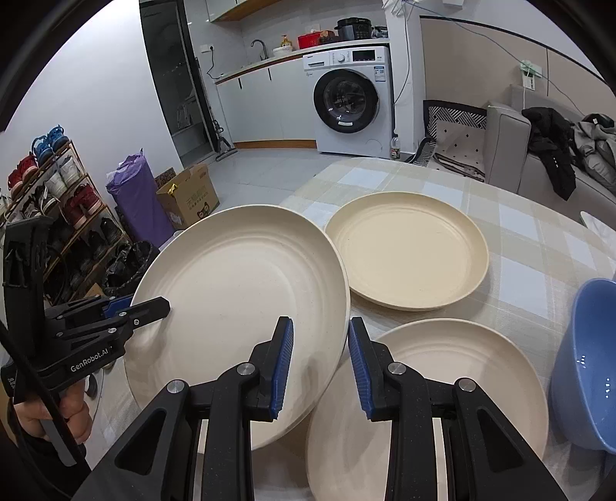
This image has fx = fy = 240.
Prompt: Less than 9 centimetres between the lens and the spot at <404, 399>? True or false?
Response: true

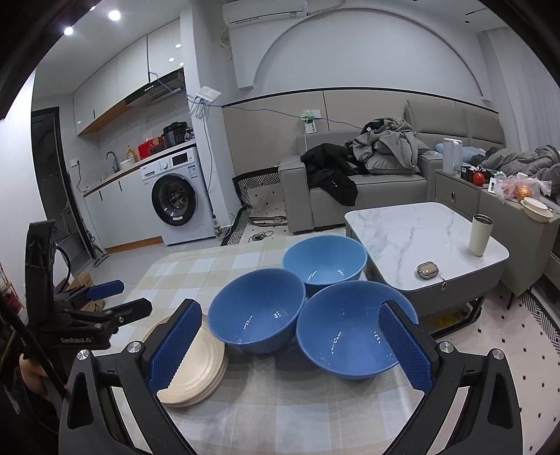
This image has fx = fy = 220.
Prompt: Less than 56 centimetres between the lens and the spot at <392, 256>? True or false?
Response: false

